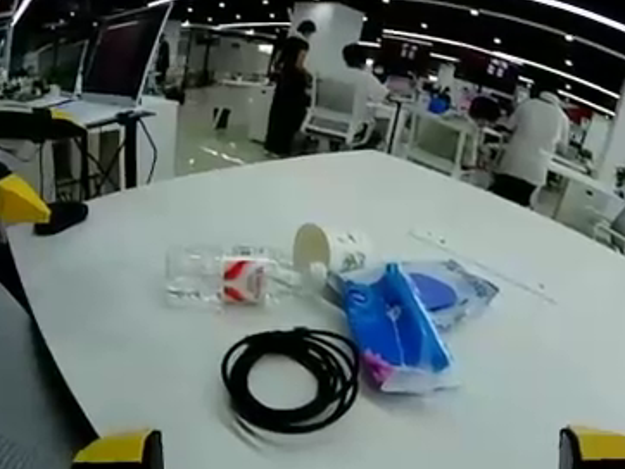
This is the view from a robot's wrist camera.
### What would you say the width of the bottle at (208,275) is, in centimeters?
Approximately 6.0 centimeters.

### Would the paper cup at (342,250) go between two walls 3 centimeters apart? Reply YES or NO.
NO.

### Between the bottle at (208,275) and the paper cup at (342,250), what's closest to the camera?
The bottle.

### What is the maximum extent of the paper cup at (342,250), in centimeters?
Approximately 9.5 centimeters.

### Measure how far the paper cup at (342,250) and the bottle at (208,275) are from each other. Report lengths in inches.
Approximately 6.2 inches.

